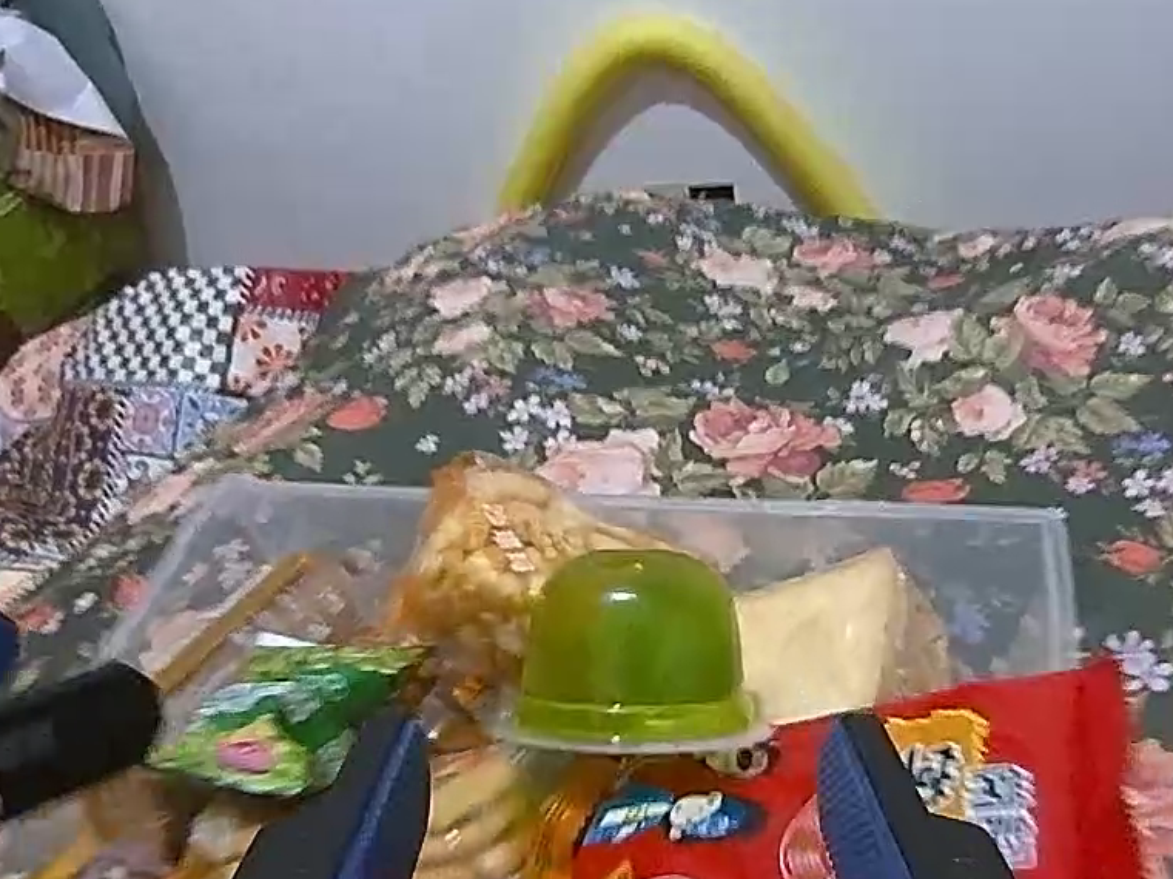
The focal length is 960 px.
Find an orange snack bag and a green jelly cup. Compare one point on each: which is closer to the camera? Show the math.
Orange snack bag: pixel (489, 549), depth: about 22.3 cm
Green jelly cup: pixel (628, 657), depth: about 18.7 cm
Compare the depths: 18.7 < 22.3
Closer: green jelly cup
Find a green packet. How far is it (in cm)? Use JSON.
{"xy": [289, 711], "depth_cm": 19.0}
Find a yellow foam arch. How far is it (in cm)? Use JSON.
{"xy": [668, 45], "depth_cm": 120.9}
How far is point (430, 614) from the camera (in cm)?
22.5
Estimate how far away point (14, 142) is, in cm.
119.0
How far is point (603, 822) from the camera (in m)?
0.179
